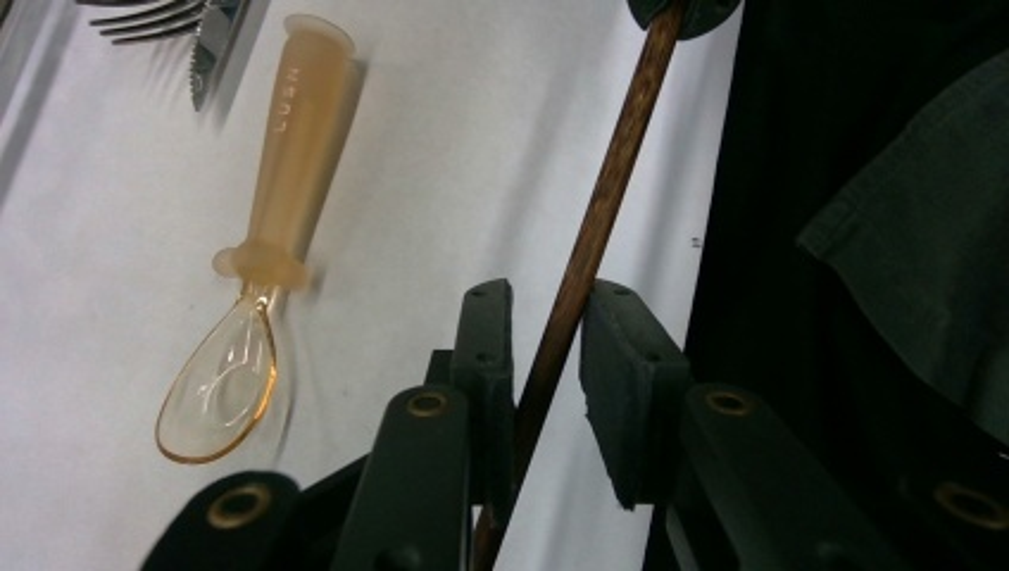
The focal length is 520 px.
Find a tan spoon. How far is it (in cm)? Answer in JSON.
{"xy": [215, 405], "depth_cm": 14.9}
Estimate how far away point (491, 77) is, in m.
0.16
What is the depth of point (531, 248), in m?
0.15
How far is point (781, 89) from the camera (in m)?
0.20
